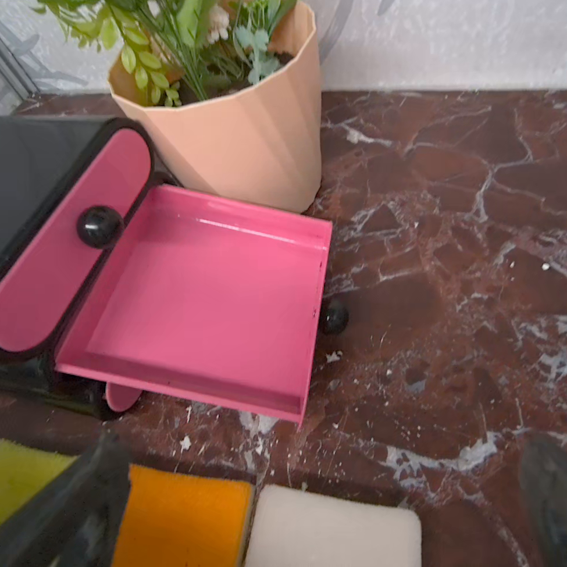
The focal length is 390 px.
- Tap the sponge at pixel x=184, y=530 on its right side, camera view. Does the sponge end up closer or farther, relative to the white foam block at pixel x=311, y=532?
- farther
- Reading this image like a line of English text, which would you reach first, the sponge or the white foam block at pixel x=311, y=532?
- the sponge
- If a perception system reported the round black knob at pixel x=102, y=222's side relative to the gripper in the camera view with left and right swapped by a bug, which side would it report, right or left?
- right
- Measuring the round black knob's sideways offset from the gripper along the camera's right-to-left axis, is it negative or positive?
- positive
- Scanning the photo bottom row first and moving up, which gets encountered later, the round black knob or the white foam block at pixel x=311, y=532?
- the round black knob
